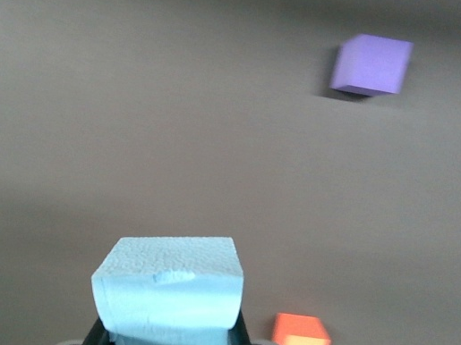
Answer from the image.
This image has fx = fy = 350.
**Question:** The purple block near x=370, y=63 width?
Options: 406 mm | 148 mm | 90 mm | 245 mm
**Answer:** 90 mm

**Question:** Compare the depth of the blue block near x=166, y=284 and the orange block near x=300, y=338. Which is farther?
Options: the blue block | the orange block
**Answer:** the orange block

**Question:** Estimate depth: the purple block near x=370, y=63.
Options: 77 mm | 240 mm | 422 mm | 136 mm
**Answer:** 422 mm

